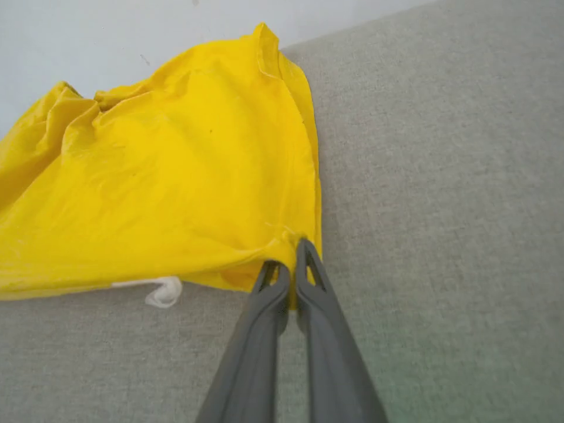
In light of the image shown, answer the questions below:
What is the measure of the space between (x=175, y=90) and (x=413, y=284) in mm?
238

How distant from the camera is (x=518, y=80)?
173 millimetres

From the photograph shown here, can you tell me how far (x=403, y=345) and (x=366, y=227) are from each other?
0.055 m

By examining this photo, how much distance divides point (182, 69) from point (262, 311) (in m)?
0.264

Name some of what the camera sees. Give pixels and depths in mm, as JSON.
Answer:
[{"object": "small white tag", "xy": [163, 291], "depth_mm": 152}]

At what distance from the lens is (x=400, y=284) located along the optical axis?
12.3cm

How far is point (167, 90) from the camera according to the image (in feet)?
0.848

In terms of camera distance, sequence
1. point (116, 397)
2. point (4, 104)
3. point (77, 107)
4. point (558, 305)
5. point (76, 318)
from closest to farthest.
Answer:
point (558, 305) < point (116, 397) < point (76, 318) < point (77, 107) < point (4, 104)

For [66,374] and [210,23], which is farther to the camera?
[210,23]

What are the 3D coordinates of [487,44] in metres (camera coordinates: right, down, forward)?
(0.155, -0.126, 0.205)

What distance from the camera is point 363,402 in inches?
2.06

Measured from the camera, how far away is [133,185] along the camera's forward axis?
0.671 ft

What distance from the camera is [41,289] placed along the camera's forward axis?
0.173 meters

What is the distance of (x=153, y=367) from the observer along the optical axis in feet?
0.457

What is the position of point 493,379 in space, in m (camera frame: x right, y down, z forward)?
(0.075, 0.060, 0.098)

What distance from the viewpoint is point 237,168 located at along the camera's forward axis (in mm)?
172

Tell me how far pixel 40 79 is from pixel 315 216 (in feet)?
2.044

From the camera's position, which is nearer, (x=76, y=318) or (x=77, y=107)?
(x=76, y=318)
